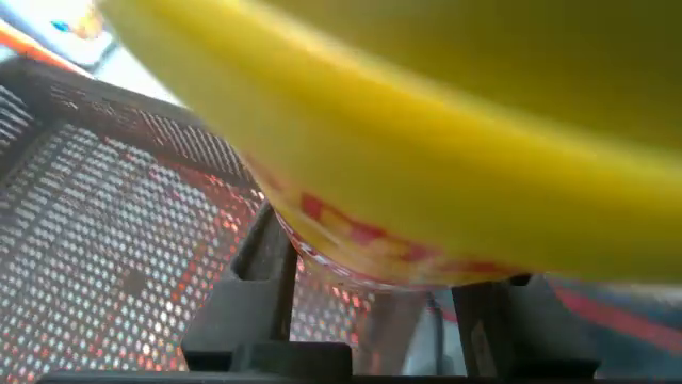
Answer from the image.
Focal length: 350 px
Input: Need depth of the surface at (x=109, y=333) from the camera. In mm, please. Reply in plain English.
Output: In camera coordinates, the surface at (x=109, y=333) has a depth of 352 millimetres.
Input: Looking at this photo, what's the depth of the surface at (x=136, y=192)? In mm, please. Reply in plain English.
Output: From where the picture was taken, the surface at (x=136, y=192) is about 411 millimetres away.
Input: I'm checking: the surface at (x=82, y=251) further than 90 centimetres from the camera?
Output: no
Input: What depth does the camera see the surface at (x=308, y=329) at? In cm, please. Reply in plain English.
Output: The range from the camera to the surface at (x=308, y=329) is 33.8 centimetres.
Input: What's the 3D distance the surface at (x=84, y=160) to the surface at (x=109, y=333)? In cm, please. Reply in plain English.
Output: The Euclidean distance from the surface at (x=84, y=160) to the surface at (x=109, y=333) measures 21.8 centimetres.
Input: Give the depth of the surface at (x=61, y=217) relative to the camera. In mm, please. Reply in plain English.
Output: Looking through the camera, the surface at (x=61, y=217) is about 408 millimetres away.
